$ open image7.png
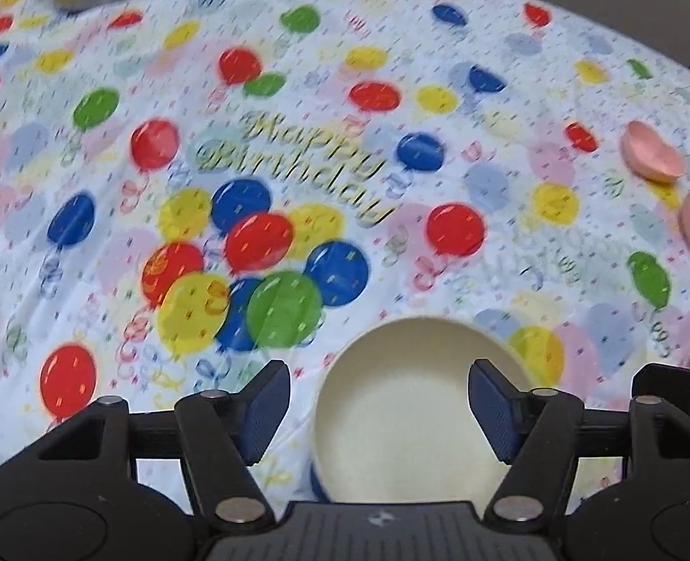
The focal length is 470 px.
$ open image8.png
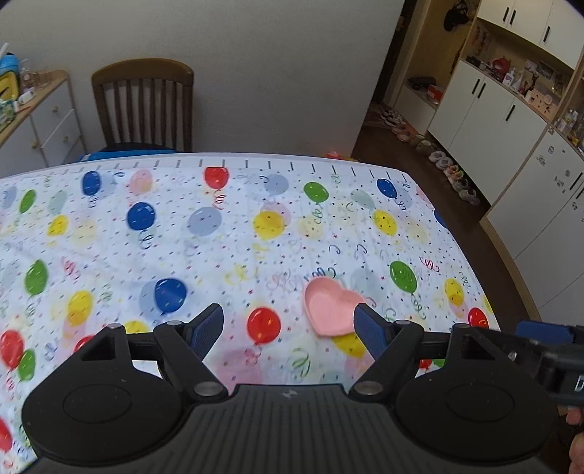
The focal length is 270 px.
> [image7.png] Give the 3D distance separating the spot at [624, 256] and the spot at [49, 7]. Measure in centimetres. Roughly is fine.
69
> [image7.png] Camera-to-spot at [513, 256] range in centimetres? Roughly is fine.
32
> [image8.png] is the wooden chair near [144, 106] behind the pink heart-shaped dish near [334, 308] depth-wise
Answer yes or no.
Yes.
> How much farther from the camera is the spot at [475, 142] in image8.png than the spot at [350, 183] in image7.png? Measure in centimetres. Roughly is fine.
133
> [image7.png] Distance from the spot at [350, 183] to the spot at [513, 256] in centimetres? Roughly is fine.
13
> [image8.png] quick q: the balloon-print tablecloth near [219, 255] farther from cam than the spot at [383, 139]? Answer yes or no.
No.
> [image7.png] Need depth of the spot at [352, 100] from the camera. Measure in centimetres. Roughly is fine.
38
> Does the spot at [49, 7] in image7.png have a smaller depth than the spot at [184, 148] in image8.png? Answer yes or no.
Yes.
